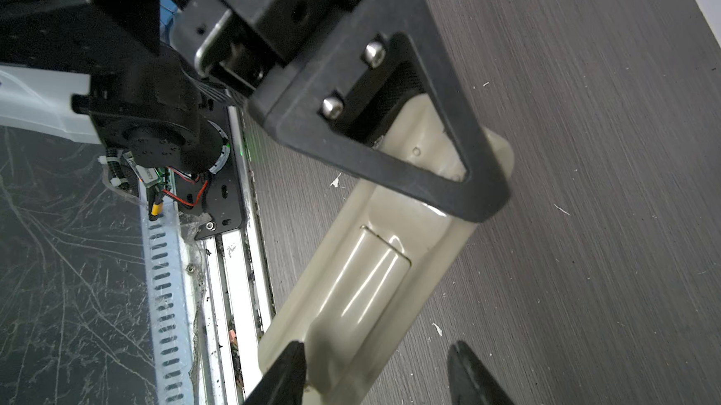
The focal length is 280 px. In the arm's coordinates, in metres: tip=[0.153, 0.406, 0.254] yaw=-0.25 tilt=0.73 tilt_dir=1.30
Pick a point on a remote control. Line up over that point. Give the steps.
Remote control: pixel (373, 272)
Where the gripper would land: (374, 347)
Offset right in the picture ≈ 0.000 m
Offset up in the picture ≈ 0.025 m
Picture right, in the arm's axes = (cos(yaw), sin(yaw)) = (cos(-0.25), sin(-0.25)) = (0.969, -0.247)
Picture up, in the arm's axes = (-sin(yaw), cos(yaw)) = (0.247, 0.969)
Move = offset right × picture right + offset up × picture up = 0.000 × (0.969, -0.247) + 0.025 × (0.247, 0.969) = (0.006, 0.024) m
New position = tip + move = (0.153, 0.406) + (0.006, 0.024) = (0.159, 0.430) m
Length of the move = √(0.006² + 0.024²) = 0.025 m
Lined up already (within 0.02 m)? 0.025 ≥ 0.02, so no
